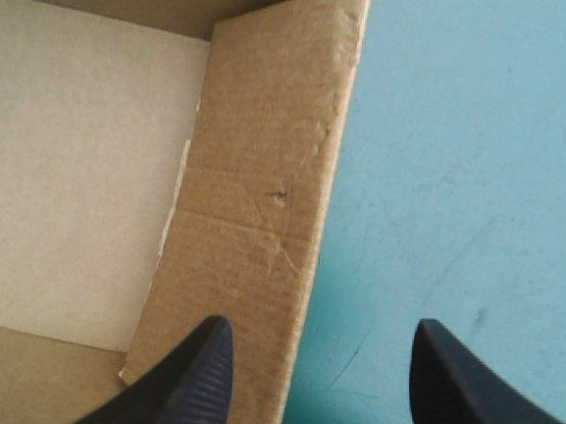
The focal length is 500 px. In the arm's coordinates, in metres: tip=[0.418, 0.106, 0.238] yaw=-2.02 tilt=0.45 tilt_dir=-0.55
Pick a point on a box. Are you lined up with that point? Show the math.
Box: at (156, 209)
Going straight down, the gripper lands at: (304, 303)
Error right in the image ~ -0.081 m
Error up in the image ~ 0.050 m
Image right, in the arm's axes = (cos(yaw), sin(yaw)) = (cos(-2.02), sin(-2.02)) = (-0.434, -0.901)
Image up, in the arm's axes = (-sin(yaw), cos(yaw)) = (0.901, -0.434)
Move = error right * image right + error up * image up = -0.081 * (-0.434, -0.901) + 0.050 * (0.901, -0.434) = (0.080, 0.051) m
New position = tip + move = (0.418, 0.106) + (0.080, 0.051) = (0.498, 0.157) m
Distance to move = sqrt(0.080**2 + 0.051**2) = 0.095 m
Lined up (within 0.02 m)? 0.095 >= 0.02, so no
